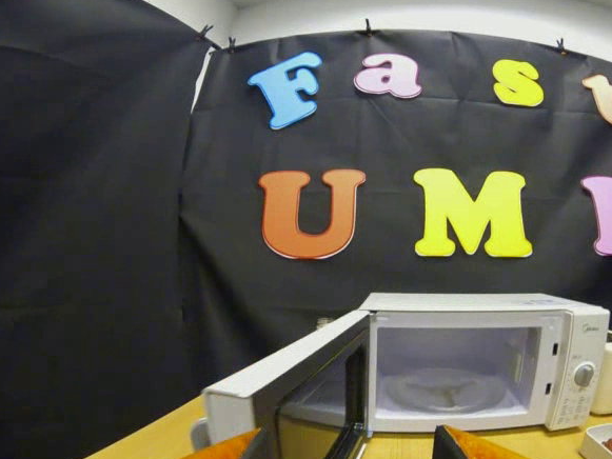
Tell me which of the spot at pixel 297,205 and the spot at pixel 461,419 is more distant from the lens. spot at pixel 297,205
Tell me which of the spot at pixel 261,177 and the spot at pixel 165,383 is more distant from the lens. spot at pixel 261,177
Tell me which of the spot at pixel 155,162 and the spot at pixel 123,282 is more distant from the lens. spot at pixel 155,162
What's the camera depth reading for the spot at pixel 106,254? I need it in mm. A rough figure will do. 738
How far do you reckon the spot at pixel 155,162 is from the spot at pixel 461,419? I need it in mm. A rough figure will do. 993
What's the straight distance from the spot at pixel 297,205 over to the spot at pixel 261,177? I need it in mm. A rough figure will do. 150
